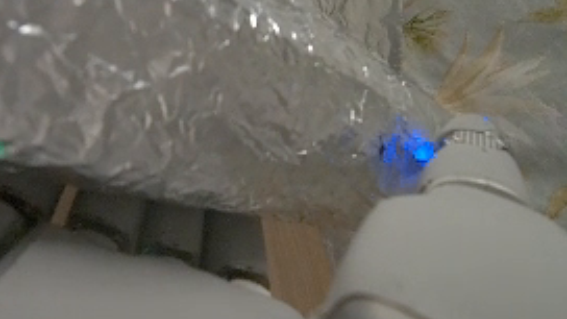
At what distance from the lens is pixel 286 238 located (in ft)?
1.635

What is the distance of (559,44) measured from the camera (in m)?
0.480

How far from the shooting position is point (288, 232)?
51.3 cm

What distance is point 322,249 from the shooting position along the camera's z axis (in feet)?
1.873
